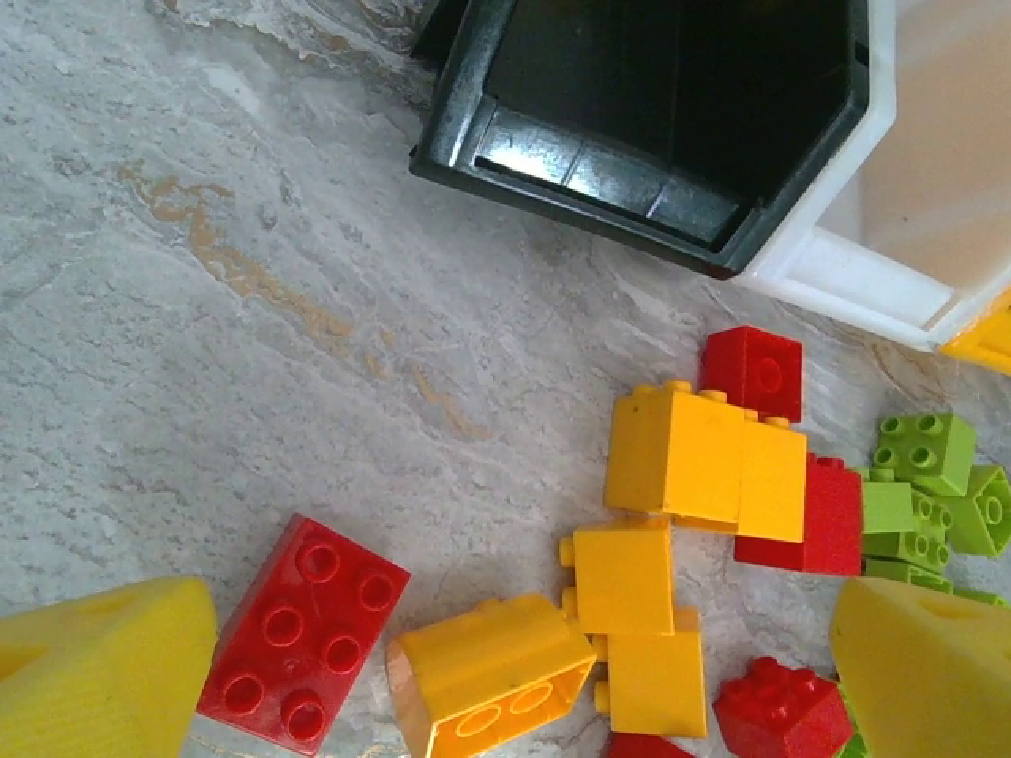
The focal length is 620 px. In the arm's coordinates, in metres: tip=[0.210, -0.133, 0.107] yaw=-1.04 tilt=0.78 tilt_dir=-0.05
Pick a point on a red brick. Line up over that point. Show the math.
Red brick: at (300, 629)
Going straight down, the gripper lands at: (381, 564)
Gap right in the image ≈ -0.019 m
Gap up in the image ≈ -0.014 m
Image right, in the arm's axes = (cos(yaw), sin(yaw)) = (cos(-1.04), sin(-1.04)) = (0.506, -0.862)
Image up, in the arm's axes = (-sin(yaw), cos(yaw)) = (0.862, 0.506)
Move = gap right · image right + gap up · image up = -0.019 · (0.506, -0.862) + (-0.014) · (0.862, 0.506) = (-0.022, 0.009) m
Target = tip + move = (0.210, -0.133) + (-0.022, 0.009) = (0.188, -0.124) m
Length of the move = √((-0.022)² + 0.009²) = 0.024 m
Lined up before the move (within 0.02 m)? 0.024 ≥ 0.02, so no
